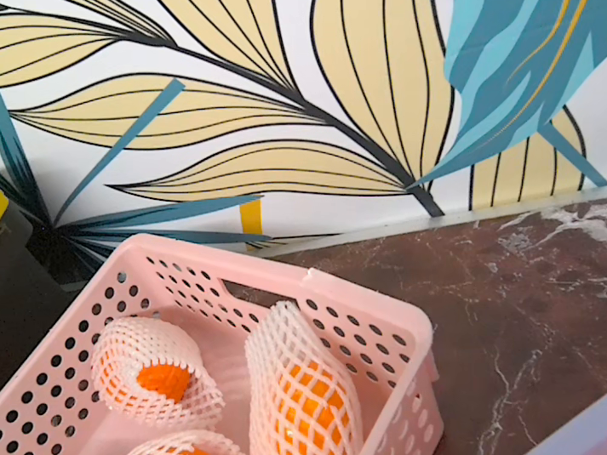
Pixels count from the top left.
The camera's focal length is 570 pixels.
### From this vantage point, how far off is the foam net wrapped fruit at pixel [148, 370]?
It's about 14.3 inches away.

